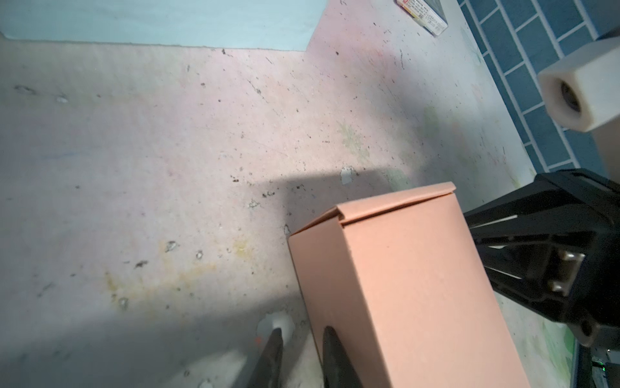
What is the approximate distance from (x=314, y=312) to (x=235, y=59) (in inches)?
5.49

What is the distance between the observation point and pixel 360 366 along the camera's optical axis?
8.3cm

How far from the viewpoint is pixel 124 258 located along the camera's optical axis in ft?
0.26

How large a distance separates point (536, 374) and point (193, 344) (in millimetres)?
344

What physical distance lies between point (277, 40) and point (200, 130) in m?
0.08

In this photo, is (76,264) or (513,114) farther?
(513,114)

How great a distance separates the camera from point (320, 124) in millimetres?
152

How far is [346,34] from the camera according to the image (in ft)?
0.66

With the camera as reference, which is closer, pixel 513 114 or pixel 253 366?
pixel 253 366

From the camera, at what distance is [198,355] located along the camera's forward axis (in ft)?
0.27

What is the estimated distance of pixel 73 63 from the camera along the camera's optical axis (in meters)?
0.09

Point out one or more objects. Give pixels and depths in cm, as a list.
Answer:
- box wall [402, 286]: 9.2 cm

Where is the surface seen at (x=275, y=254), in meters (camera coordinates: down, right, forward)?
(0.020, -0.013, 0.110)

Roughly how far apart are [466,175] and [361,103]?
17.4 centimetres

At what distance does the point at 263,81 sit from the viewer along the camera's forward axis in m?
0.14

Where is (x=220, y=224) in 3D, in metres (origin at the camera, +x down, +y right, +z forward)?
(0.006, -0.038, 0.100)

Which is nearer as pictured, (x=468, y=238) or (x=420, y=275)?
(x=420, y=275)

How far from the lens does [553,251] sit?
0.13 meters
